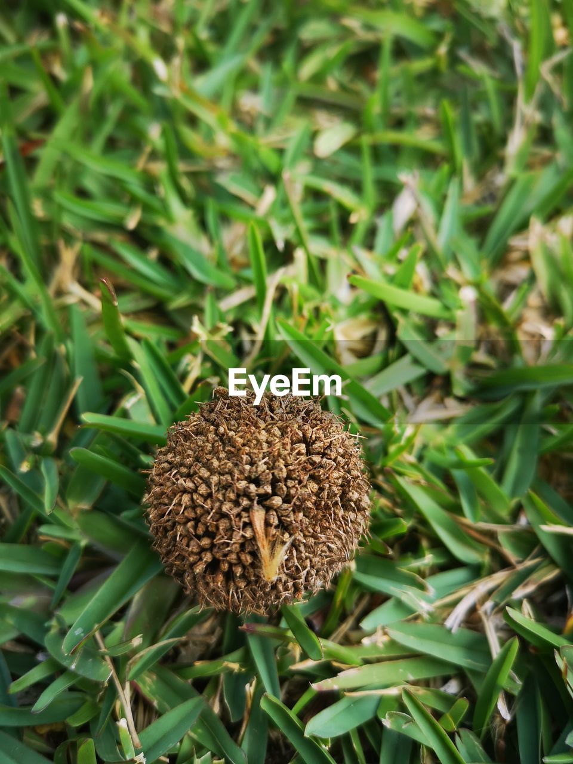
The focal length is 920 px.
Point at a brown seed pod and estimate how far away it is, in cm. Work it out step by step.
Location: (256, 501)
Edge pixels: (165, 567), (348, 433)
Size in the image = sqrt((348 - 165)**2 + (567 - 433)**2) = 227 px
Real size ~ 2.9 cm
Depth = focal length * real size / size in the image = 920 * 2.9 / 227 = 11.8 cm
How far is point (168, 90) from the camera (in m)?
0.172
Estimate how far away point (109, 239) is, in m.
0.167
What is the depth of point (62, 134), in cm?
17.1
